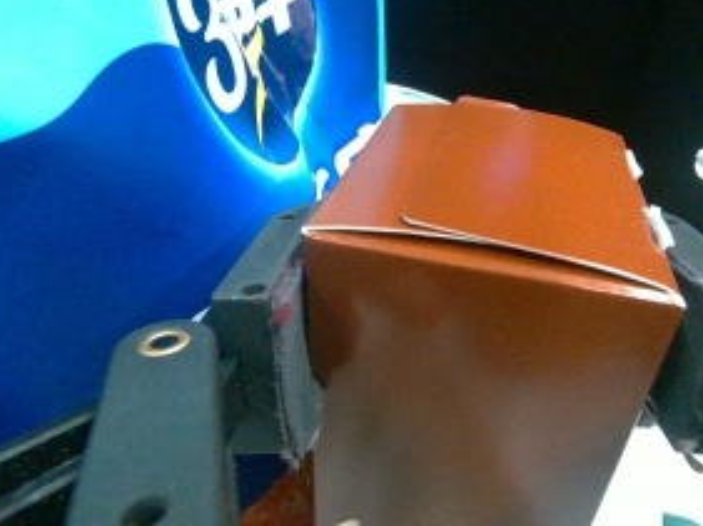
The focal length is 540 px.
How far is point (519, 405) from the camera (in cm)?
8.4
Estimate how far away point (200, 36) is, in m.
0.094
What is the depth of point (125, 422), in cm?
5.5
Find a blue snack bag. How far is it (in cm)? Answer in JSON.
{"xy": [140, 68], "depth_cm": 8.0}
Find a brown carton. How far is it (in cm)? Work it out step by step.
Pixel: (497, 300)
Opposite edges: (308, 315), (682, 311)
Size in pixels = sqrt((682 - 308)^2 + (315 - 311)^2) = 374 px
Physical size ≈ 5.3 cm
Distance from the camera = focal length * physical size / size in pixels = 540 * 5.3 / 374 = 7.7 cm
